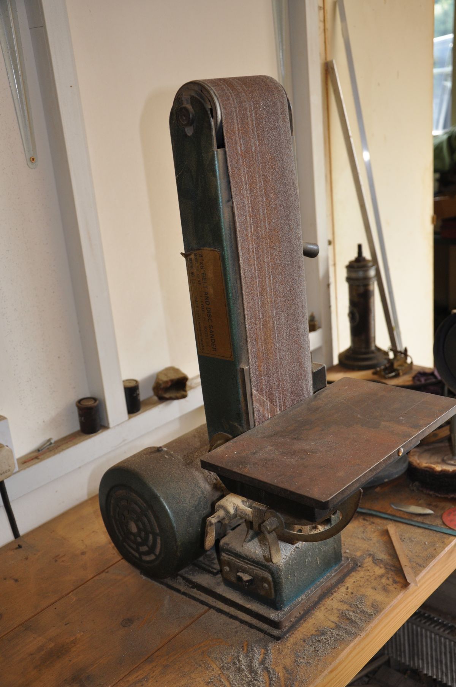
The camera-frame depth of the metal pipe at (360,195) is 213.2 centimetres.
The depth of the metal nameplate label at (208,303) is 132.3 centimetres.
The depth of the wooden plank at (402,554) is 143.9 centimetres.
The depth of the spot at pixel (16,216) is 151.2 centimetres.
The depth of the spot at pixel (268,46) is 188.8 centimetres.
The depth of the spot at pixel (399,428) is 127.4 centimetres.
